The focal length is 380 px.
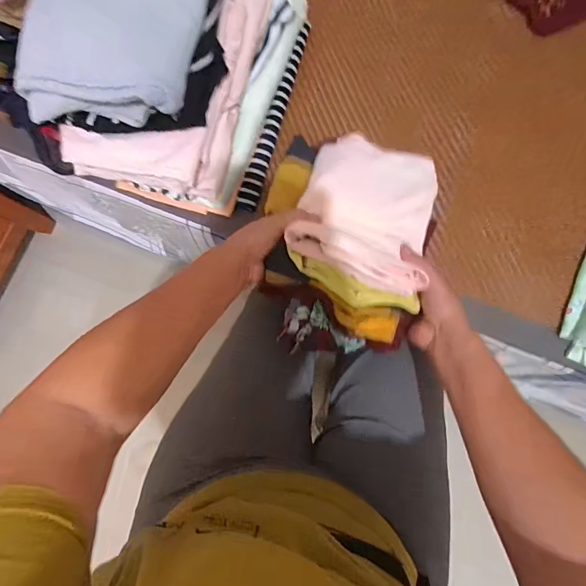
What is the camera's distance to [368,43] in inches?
24.63

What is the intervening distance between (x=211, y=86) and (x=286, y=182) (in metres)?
0.135

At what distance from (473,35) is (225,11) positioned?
43.4 centimetres

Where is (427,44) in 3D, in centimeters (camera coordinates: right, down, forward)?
(22.3, -41.2, 62.5)

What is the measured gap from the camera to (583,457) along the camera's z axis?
47.03 inches

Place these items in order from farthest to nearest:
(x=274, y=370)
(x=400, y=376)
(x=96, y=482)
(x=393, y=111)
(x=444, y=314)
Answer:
(x=393, y=111) → (x=274, y=370) → (x=400, y=376) → (x=444, y=314) → (x=96, y=482)

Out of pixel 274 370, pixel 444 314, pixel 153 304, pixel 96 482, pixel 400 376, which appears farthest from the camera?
pixel 274 370

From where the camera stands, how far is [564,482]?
0.298 m

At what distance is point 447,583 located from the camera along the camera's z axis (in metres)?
0.450

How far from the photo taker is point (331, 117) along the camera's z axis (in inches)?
23.60

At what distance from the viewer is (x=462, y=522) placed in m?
0.464

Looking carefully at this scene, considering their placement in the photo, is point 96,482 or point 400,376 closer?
point 96,482

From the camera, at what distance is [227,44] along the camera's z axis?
1.463 ft

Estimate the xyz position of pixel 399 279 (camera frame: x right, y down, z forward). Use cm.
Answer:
(11.5, -1.5, 40.8)

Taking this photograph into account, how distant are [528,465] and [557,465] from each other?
0.021 metres

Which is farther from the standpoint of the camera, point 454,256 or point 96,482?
point 454,256

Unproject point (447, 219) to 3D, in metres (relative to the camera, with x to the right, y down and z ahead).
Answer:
(0.229, -0.109, 0.559)

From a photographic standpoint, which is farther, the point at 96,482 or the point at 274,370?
the point at 274,370

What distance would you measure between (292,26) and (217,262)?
1.291 feet

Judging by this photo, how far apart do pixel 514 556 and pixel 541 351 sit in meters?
0.335

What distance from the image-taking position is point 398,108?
60.4cm

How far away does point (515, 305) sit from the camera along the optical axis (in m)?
0.542

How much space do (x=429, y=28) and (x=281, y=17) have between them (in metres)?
0.277
